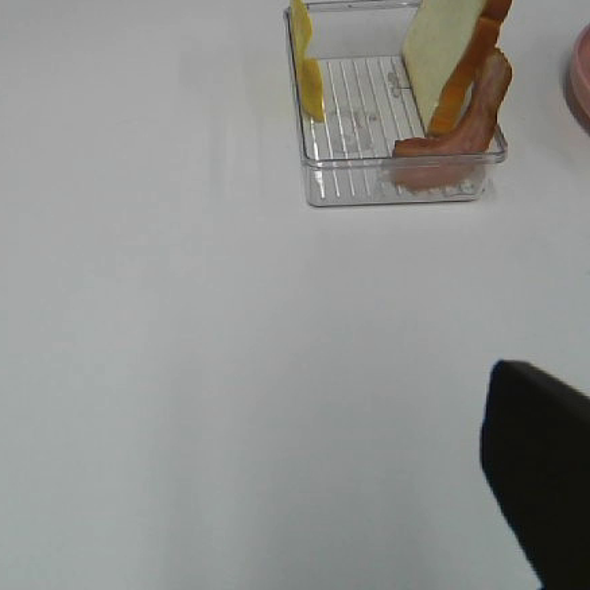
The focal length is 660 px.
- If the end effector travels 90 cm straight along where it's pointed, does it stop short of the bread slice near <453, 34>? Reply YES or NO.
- NO
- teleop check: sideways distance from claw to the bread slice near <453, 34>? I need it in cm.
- Just about 17.2 cm to the right.
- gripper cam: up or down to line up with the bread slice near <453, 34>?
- Up, in the image.
